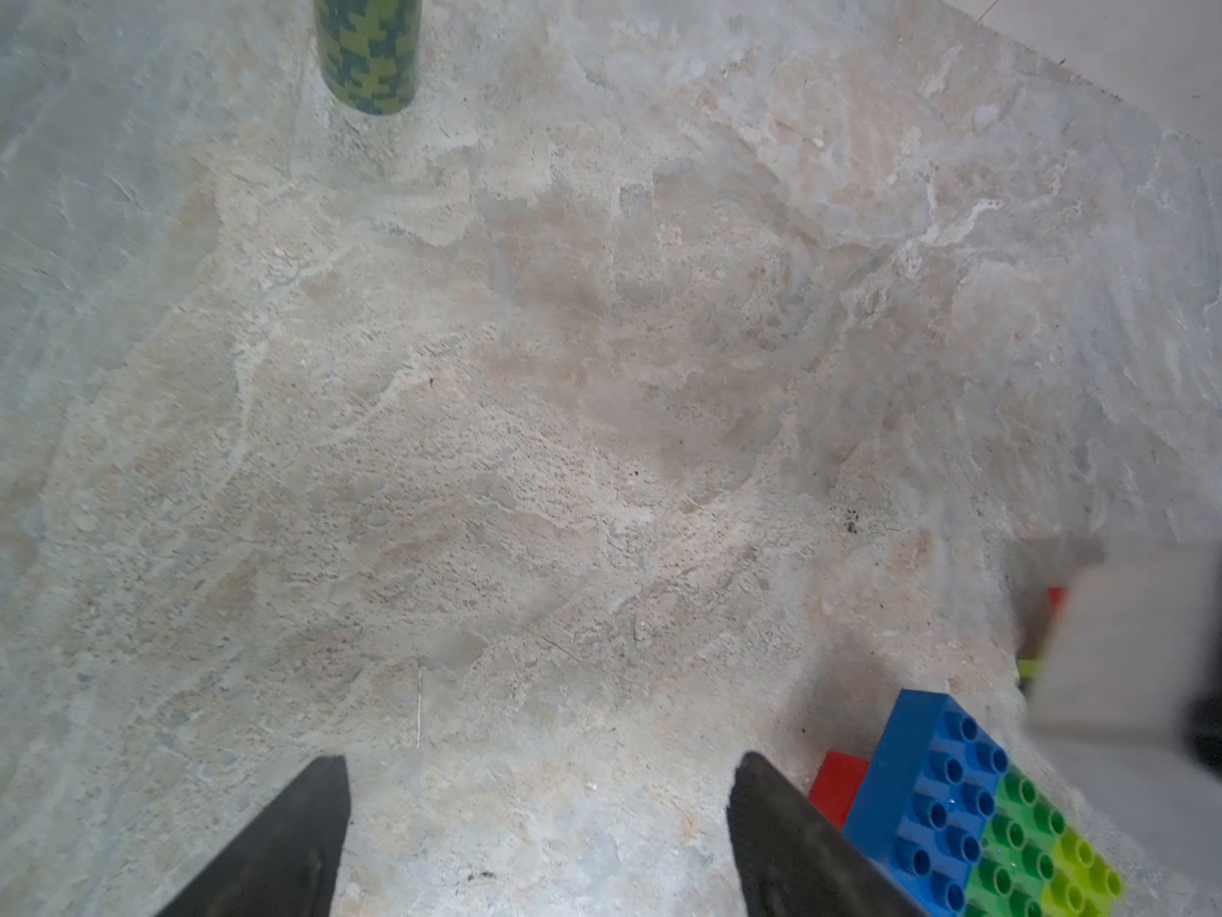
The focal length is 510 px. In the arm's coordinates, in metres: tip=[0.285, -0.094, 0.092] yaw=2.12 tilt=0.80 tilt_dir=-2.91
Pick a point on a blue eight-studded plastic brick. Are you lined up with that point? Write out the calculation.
Blue eight-studded plastic brick: pixel (923, 800)
Going straight down, the gripper lands at: (465, 712)
Error right in the picture ≈ 0.139 m
Error up in the picture ≈ -0.024 m
Picture right, in the arm's axes = (cos(yaw), sin(yaw)) = (cos(2.12), sin(2.12)) = (-0.522, 0.853)
Picture up, in the arm's axes = (-sin(yaw), cos(yaw)) = (-0.853, -0.522)
Move = error right * picture right + error up * picture up = 0.139 * (-0.522, 0.853) + (-0.024) * (-0.853, -0.522) = (-0.052, 0.131) m
Target = tip + move = (0.285, -0.094) + (-0.052, 0.131) = (0.233, 0.037) m
Distance to move = sqrt((-0.052)^2 + 0.131^2) = 0.141 m
Lined up (within 0.02 m)? 0.141 >= 0.02, so no
